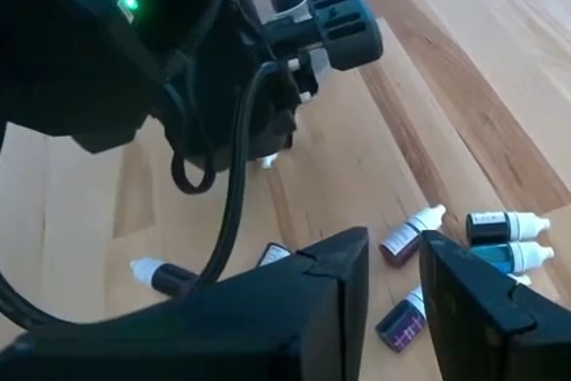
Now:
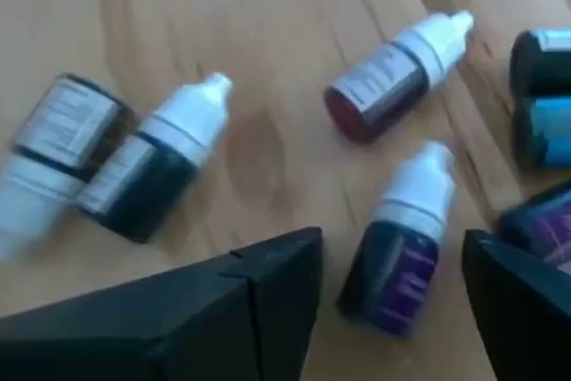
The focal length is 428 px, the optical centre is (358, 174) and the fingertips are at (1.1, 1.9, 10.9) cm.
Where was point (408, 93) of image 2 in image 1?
[415, 245]
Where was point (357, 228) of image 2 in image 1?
[394, 305]
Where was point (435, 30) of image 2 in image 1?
[425, 216]
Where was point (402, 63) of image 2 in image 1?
[411, 232]
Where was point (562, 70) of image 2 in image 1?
[484, 232]
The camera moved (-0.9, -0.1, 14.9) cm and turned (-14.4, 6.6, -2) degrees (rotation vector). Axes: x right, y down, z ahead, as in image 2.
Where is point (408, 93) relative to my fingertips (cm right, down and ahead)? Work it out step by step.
Same point in image 1: (415, 245)
Lens distortion: small
Corrected for the turn = (415, 245) rotated by (14.4, -6.6, 2) degrees = (364, 138)
Disparity in y = 138 - 93 = 45 px
Pixels from centre = 138 - 174 = -36 px
Depth = (focal length × move down - pixels from centre × move ahead) / disparity = (428 × (-0.1) - (-36) × 14.9) / 45 = (-42.8 - (-536.4)) / 45 = 493.6 / 45 = 11.0 cm
Right of the camera = (x - centre x) × depth / focal length = (408 - 358) × 11.0 / 428 = 1.3 cm
Down from the camera = (y - centre y) × depth / focal length = (93 - 174) × 11.0 / 428 = -2.1 cm
From the fingertips = (right, down, depth) - fingertips = (1.3, -2.1, 11.0) - (1.1, 1.9, 10.9) = (0.2, -4.0, 0.1) cm
Between the fingers? no
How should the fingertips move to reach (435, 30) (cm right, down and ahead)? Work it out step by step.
Same point in image 1: (425, 216)
Lens distortion: small
Corrected for the turn = (425, 216) rotated by (14.4, -6.6, 2) degrees = (376, 109)
Disparity in y = 109 - 30 = 79 px
Pixels from centre = 109 - 174 = -65 px
Depth = (focal length × move down - pixels from centre × move ahead) / disparity = (428 × (-0.1) - (-65) × 14.9) / 79 = (-42.8 - (-968.5)) / 79 = 925.7 / 79 = 11.7 cm
Right of the camera = (x - centre x) × depth / focal length = (435 - 358) × 11.7 / 428 = 2.1 cm
Down from the camera = (y - centre y) × depth / focal length = (30 - 174) × 11.7 / 428 = -3.9 cm
From the fingertips = (right, down, depth) - fingertips = (2.1, -3.9, 11.7) - (1.1, 1.9, 10.9) = (1.0, -5.8, 0.8) cm
Between the fingers? no
